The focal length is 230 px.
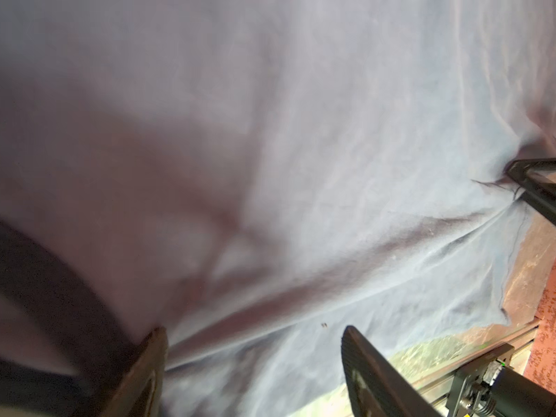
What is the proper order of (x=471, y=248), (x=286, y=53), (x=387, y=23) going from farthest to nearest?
(x=471, y=248) → (x=387, y=23) → (x=286, y=53)

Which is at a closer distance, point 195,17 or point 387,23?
point 195,17

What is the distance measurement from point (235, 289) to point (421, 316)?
0.189 meters

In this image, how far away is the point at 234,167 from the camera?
0.308 ft

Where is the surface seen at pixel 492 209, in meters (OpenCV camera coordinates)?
(0.197, 0.001, 0.239)

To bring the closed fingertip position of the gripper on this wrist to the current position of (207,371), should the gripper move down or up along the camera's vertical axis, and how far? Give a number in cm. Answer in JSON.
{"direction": "down", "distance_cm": 2.3}

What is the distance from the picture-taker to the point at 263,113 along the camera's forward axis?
0.092 metres

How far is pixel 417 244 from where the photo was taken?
0.172 metres

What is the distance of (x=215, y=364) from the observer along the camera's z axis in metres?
0.113

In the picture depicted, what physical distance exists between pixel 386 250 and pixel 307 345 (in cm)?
7.4

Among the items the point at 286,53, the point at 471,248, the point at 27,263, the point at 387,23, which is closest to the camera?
the point at 27,263

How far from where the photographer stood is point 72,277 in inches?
2.83

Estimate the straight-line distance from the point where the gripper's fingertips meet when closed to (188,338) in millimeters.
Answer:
30

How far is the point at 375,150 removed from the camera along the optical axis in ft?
0.414

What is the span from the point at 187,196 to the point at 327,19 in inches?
3.38

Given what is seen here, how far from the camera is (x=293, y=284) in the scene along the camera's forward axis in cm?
12.8

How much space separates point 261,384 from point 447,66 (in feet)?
0.653

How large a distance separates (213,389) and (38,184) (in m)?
0.112

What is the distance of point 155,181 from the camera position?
8.0 cm

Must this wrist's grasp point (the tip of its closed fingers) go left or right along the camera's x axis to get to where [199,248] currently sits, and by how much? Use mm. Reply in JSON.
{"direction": "left", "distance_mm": 22}

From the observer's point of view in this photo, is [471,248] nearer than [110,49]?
No

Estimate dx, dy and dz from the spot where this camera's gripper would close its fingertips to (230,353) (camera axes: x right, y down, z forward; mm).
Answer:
(-14, 18, 22)

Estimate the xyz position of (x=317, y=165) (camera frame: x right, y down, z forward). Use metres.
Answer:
(0.017, -0.018, 0.110)

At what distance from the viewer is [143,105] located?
0.240 ft

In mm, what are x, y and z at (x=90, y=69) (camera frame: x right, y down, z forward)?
(-56, -39, 64)

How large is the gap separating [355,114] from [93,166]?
108 millimetres

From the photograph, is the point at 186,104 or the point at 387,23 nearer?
the point at 186,104
